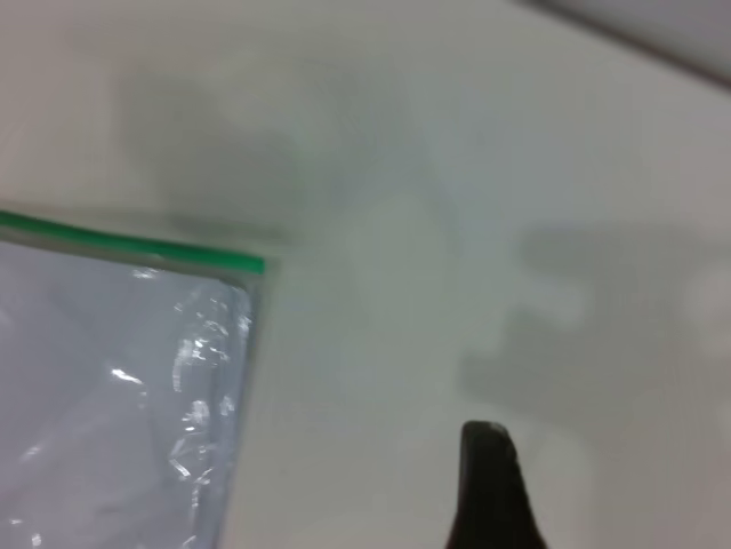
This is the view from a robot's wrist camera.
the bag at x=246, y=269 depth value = 42 centimetres
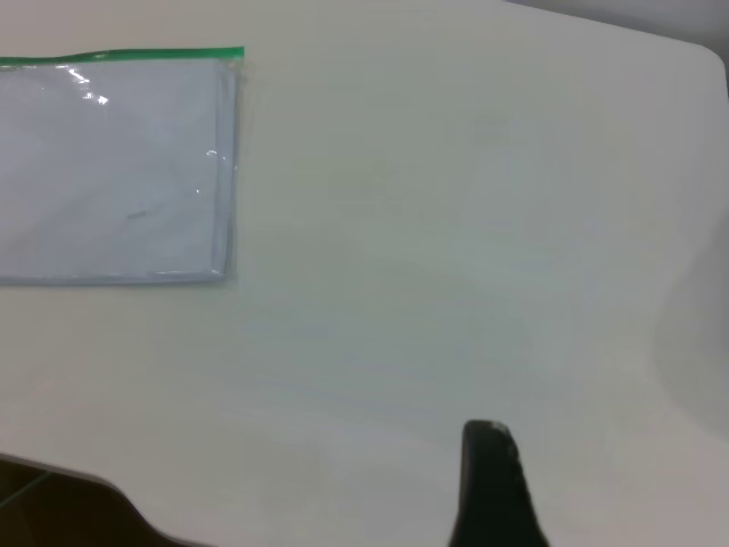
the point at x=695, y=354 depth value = 52 centimetres
